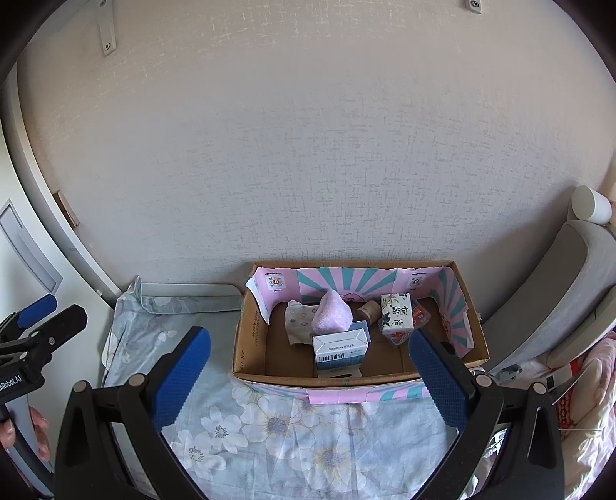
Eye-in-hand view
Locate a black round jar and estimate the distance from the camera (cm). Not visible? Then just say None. None
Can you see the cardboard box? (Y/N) Y
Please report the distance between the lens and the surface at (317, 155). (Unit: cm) Around 21.4 cm
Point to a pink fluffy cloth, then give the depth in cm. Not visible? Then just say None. (331, 314), 28.7 cm
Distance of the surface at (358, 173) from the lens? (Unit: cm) Around 22.7 cm
